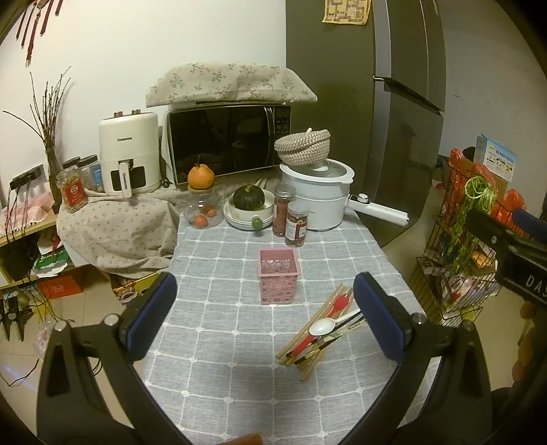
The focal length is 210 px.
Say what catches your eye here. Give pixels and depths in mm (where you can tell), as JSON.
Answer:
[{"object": "glass jar", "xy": [203, 209]}, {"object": "pink perforated holder", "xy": [278, 280], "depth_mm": 373}, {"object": "white electric pot", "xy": [318, 195], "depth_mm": 563}, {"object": "green squash", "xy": [248, 202], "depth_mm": 623}, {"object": "red spoon", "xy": [337, 305], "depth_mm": 392}, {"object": "grey checked tablecloth", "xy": [219, 342], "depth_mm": 329}]

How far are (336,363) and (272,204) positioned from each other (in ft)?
1.601

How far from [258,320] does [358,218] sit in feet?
1.677

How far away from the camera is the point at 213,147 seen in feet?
2.141

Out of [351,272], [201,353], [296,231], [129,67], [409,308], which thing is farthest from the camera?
[129,67]

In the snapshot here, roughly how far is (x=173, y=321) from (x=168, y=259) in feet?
1.341

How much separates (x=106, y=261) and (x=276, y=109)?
2.725ft

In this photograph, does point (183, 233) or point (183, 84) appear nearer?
point (183, 84)

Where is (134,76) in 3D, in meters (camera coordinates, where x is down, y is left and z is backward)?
(-0.600, 0.561, -0.627)

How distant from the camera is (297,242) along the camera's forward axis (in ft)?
1.866

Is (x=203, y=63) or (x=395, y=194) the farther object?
(x=395, y=194)

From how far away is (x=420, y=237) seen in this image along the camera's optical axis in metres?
1.110

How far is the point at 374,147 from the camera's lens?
0.641 meters

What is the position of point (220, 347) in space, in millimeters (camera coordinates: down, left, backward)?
(239, 79, -320)

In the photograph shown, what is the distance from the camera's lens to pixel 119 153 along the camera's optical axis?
54.5 centimetres

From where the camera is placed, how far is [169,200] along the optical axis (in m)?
0.683

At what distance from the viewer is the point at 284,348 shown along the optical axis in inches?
12.61

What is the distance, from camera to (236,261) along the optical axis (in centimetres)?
52.4
